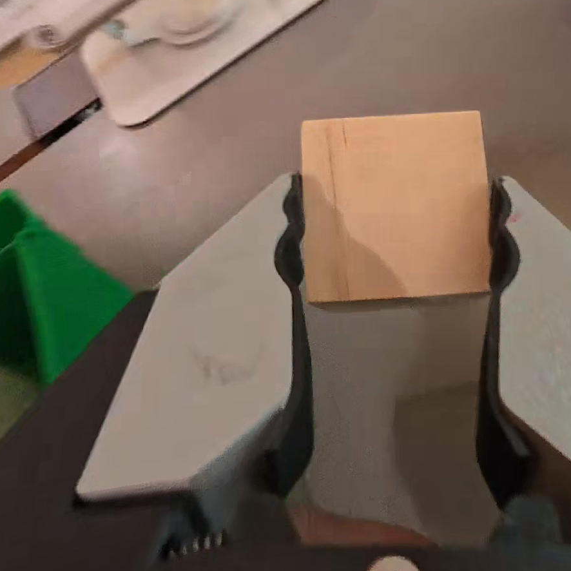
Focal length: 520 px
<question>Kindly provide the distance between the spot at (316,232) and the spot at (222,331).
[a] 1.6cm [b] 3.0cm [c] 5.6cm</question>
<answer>c</answer>
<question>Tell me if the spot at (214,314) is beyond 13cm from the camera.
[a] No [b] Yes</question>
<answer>a</answer>
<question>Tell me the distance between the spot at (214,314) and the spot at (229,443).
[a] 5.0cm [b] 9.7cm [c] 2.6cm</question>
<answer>c</answer>
